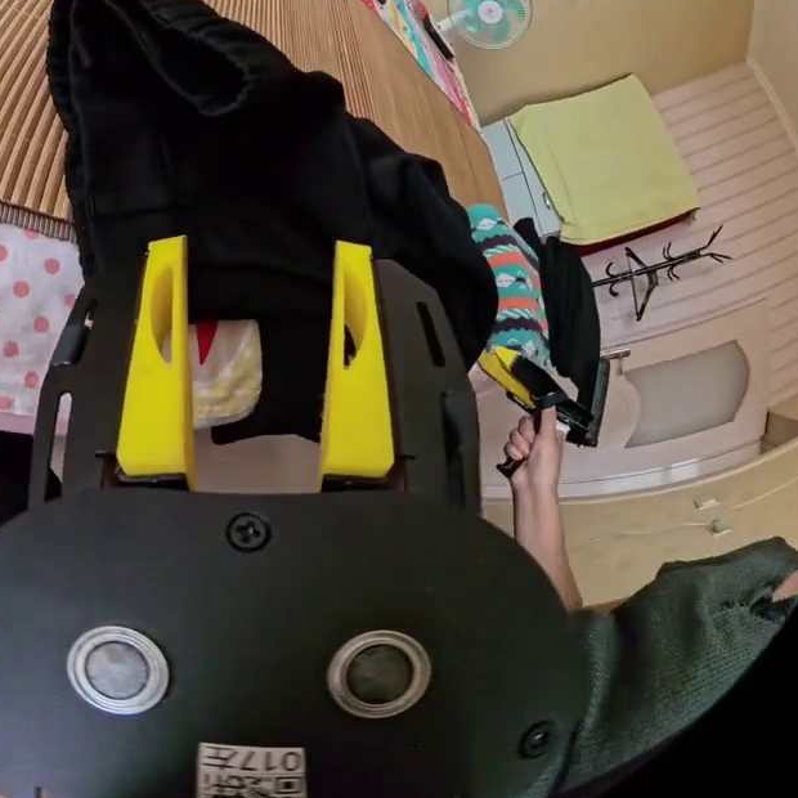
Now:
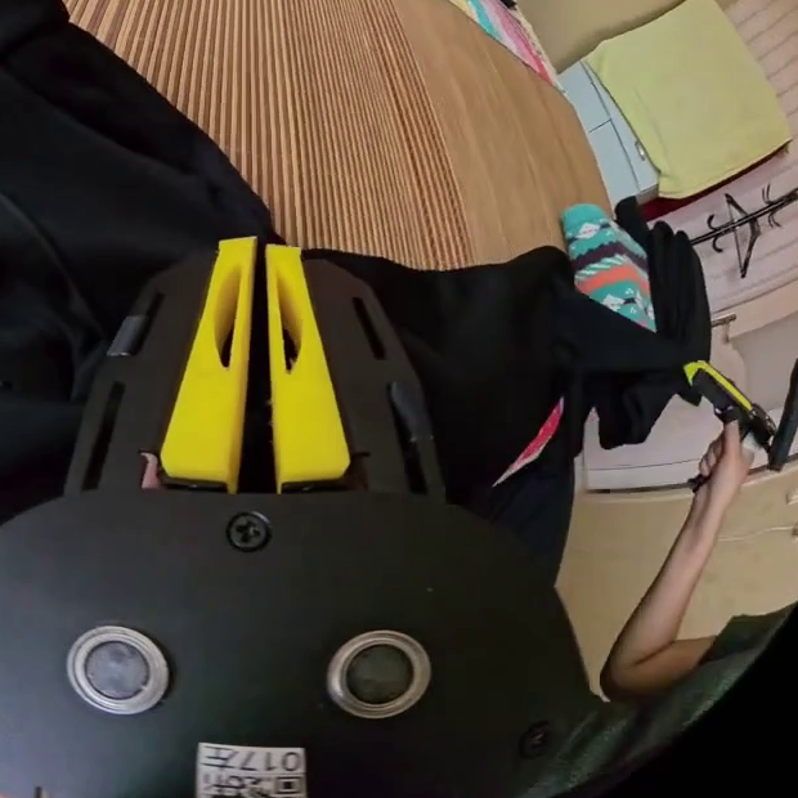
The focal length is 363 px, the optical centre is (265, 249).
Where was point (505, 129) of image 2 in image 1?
[425, 140]
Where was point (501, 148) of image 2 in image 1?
[420, 151]
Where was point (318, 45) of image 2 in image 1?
[299, 36]
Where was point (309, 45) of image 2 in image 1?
[294, 34]
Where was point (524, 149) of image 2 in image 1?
[439, 160]
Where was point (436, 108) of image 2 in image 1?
[375, 106]
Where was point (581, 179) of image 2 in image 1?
[485, 200]
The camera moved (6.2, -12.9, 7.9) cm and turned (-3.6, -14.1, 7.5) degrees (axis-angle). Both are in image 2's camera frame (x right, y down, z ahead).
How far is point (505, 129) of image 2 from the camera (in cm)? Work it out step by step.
Same point in image 1: (425, 140)
Lens distortion: too large to triangulate
Depth ≈ 53.8 cm
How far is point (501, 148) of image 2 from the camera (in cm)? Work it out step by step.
Same point in image 1: (420, 151)
Lens distortion: too large to triangulate
Depth ≈ 50.1 cm
